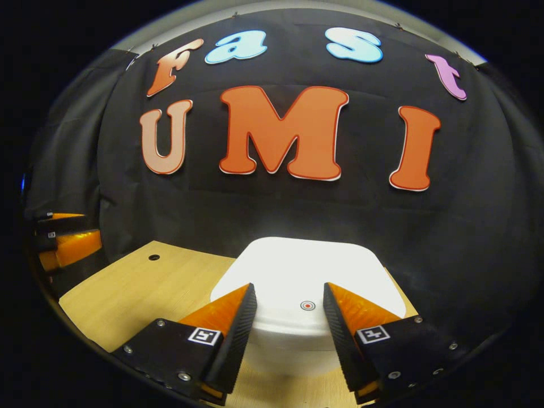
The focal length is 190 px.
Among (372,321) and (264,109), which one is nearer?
(372,321)

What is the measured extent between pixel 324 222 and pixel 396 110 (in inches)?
16.90

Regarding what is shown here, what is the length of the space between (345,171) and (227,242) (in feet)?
1.473

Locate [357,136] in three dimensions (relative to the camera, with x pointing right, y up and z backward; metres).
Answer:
(0.216, 0.200, -0.398)

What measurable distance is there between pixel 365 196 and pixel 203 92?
0.606m

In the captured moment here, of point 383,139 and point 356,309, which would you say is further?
point 383,139

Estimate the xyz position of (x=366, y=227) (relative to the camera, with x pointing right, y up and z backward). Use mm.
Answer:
(273, -77, -472)

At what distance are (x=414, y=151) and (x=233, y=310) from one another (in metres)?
0.555

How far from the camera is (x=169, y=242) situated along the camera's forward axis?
2.132 feet

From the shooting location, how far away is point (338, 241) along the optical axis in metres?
0.505

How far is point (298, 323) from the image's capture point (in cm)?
11.0

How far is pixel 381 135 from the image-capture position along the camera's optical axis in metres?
0.381

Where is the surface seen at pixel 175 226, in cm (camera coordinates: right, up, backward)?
(-36.0, -9.1, -60.5)

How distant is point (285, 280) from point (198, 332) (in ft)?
0.377

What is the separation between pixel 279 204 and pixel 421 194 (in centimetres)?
42.9

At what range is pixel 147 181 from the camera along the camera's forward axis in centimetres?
57.8

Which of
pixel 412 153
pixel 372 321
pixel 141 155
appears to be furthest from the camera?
pixel 141 155

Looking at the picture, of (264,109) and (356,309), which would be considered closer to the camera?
(356,309)

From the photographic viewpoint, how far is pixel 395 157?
39.0 cm

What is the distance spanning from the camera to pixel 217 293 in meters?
0.146

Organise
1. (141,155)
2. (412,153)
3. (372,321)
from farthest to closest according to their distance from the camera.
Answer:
1. (141,155)
2. (412,153)
3. (372,321)

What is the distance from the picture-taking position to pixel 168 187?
55.8 cm

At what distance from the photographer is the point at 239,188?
0.510 metres
